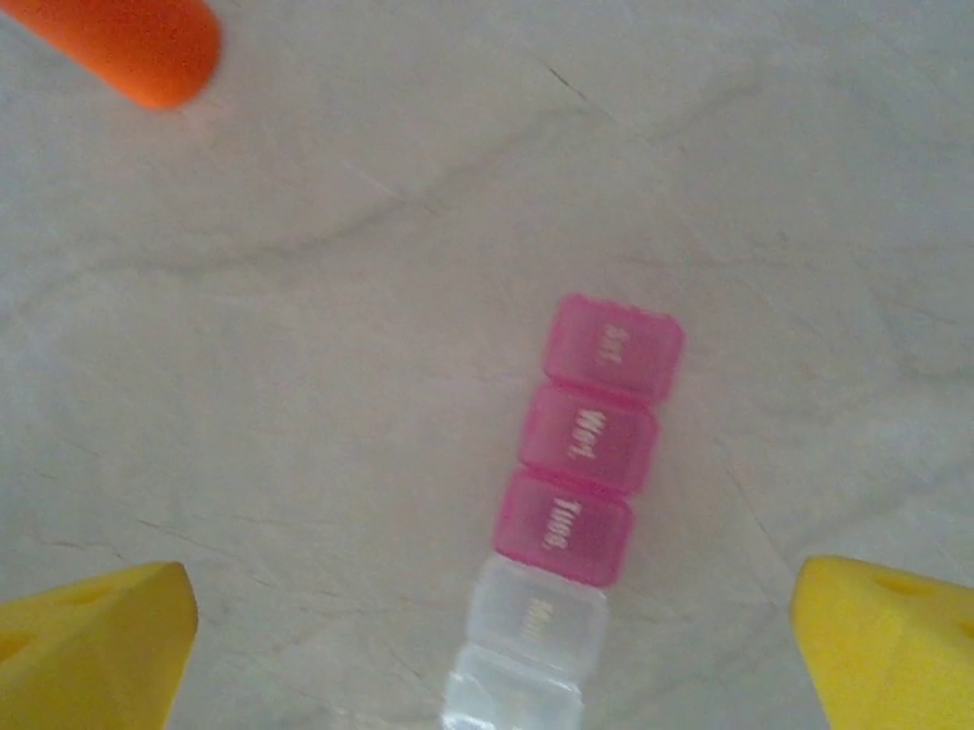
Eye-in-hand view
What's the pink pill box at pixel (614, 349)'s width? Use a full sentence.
Side to side, the width of the pink pill box at pixel (614, 349) is about 0.027 metres.
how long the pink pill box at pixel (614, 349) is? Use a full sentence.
The longest visible dimension of the pink pill box at pixel (614, 349) is 0.039 metres.
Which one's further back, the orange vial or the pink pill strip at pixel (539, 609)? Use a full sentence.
Seen from the camera, of the orange vial and the pink pill strip at pixel (539, 609) the further one is the orange vial.
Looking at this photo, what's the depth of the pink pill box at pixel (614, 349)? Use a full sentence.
The depth of the pink pill box at pixel (614, 349) is 0.185 metres.
